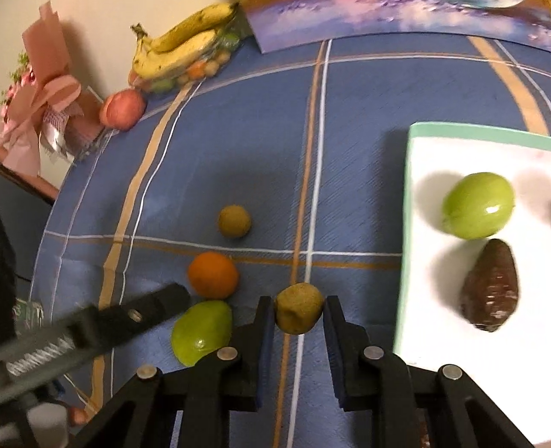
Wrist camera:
(1) Need depth of pixel (248, 81) from the camera. Measure in m.
Solution: 0.298m
(2) What is the true 3D distance from the green fruit at (478, 204) to the green-rimmed white tray at (408, 216)? Measure in m.
Solution: 0.043m
(3) Along the viewing direction, how far away is the green fruit at (478, 204)? Measure in m.
Solution: 0.110m
(4) Pixel (286, 393) or the red apple at (122, 108): which one is farther away from the camera?
Solution: The red apple at (122, 108)
(5) Which is nearer to the camera, would you say: pixel (281, 221) or pixel (368, 287)?
Solution: Pixel (368, 287)
(6) How far does the camera sit from the green-rimmed white tray at (408, 216)? Measure in m.
Solution: 0.132m
